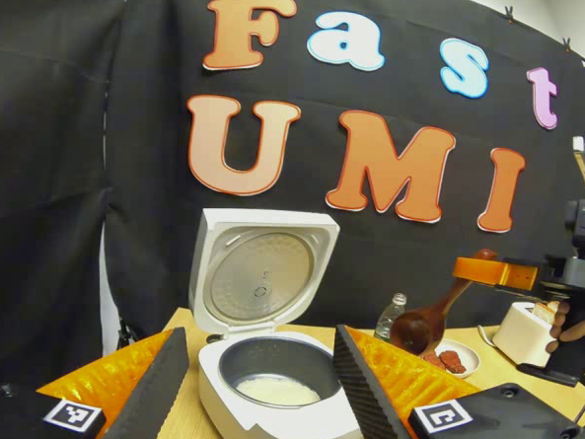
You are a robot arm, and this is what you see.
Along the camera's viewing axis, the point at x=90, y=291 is 85.8 cm out.
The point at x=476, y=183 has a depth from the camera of 82.8 cm.
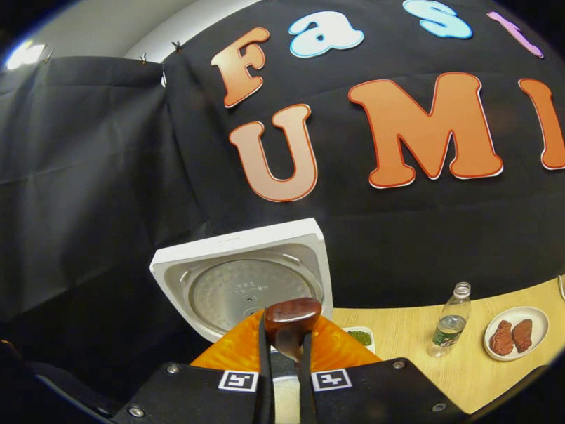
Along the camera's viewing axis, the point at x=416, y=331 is 40.6 cm out.
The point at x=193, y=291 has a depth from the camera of 25.8 cm.
